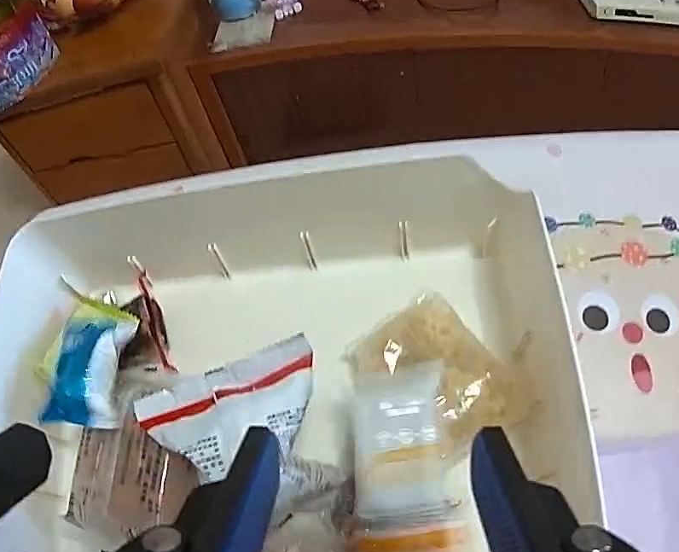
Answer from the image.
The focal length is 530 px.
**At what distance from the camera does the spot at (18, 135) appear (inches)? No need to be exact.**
about 38 inches

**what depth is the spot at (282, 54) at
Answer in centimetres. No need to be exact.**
about 98 centimetres

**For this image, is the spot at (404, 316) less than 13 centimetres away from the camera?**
no

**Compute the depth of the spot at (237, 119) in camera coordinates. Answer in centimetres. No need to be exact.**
about 117 centimetres

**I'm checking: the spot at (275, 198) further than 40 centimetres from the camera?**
no

